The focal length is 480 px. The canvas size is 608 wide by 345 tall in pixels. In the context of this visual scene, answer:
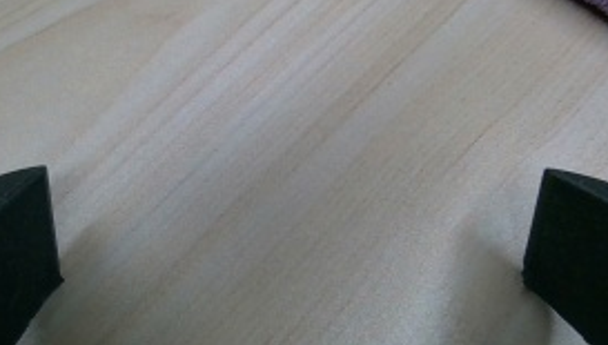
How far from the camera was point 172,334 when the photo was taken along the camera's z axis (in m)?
0.090

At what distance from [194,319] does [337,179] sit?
4.2 cm

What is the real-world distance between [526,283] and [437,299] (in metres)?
0.019

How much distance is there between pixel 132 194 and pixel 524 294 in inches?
3.23

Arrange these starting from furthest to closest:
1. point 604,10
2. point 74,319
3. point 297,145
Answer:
1. point 604,10
2. point 297,145
3. point 74,319

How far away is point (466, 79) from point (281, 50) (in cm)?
4.6

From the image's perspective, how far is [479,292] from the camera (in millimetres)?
101

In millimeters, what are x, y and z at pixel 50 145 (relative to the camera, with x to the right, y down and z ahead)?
(-57, -6, 102)

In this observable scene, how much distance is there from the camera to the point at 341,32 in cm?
12.4

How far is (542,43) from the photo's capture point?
0.130m

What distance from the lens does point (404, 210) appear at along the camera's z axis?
106mm

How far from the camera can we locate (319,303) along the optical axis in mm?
96

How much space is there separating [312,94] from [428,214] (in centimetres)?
3.8

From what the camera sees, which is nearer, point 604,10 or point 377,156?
point 377,156

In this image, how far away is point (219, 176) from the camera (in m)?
0.104

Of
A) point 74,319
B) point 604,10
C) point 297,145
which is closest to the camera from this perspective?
point 74,319

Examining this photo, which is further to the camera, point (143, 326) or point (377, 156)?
point (377, 156)

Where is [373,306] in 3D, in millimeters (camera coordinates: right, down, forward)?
(13, 26, 97)

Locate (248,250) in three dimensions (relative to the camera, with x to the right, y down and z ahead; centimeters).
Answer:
(-1.2, 1.6, 9.8)

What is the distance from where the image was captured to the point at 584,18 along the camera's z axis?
0.443ft

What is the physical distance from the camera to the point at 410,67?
0.122 metres

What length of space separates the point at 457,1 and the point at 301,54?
0.047 m
